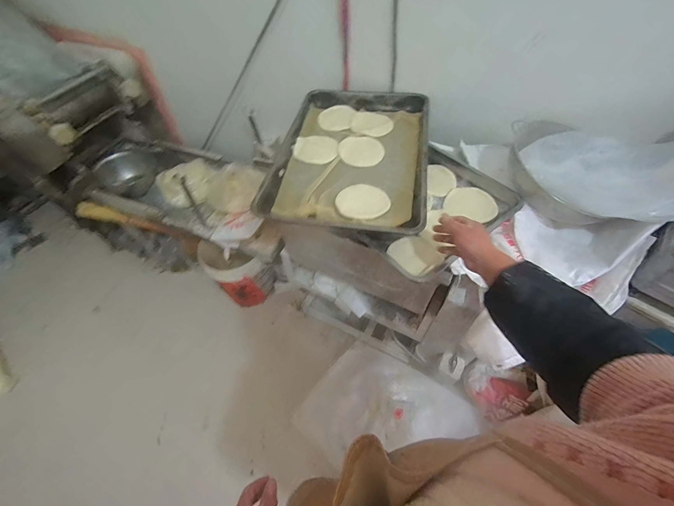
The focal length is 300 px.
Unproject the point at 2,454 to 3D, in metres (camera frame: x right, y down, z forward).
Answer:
(-1.193, 0.718, 1.082)

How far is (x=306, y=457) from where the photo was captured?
1119mm

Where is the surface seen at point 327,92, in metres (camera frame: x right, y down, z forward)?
(-0.031, -0.507, 0.956)

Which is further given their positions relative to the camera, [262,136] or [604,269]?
[262,136]

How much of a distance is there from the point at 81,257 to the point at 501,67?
2.04 meters

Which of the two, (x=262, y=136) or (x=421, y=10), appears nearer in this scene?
(x=421, y=10)

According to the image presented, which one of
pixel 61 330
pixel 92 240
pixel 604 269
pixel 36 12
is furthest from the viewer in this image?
pixel 92 240

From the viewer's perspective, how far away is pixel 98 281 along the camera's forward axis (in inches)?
64.07

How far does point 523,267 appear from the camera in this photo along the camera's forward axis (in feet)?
1.37

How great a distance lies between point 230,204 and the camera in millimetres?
1156

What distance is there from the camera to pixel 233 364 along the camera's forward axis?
141.8 centimetres

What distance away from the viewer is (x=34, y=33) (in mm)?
1003

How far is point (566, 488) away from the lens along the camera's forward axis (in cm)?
17.0

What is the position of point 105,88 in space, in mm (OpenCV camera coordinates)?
(-799, -569, 1046)

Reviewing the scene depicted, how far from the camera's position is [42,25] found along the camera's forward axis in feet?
3.30

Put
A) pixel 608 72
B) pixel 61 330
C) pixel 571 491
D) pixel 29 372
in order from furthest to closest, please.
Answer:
pixel 61 330 → pixel 29 372 → pixel 608 72 → pixel 571 491

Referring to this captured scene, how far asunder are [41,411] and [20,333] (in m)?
0.37

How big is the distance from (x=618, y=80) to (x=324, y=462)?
4.621 ft

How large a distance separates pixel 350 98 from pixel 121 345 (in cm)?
161.1

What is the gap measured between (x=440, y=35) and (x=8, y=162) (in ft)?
4.54

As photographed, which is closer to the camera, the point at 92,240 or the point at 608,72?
the point at 608,72

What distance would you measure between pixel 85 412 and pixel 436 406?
57.89 inches

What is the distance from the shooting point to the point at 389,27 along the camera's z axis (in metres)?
0.81
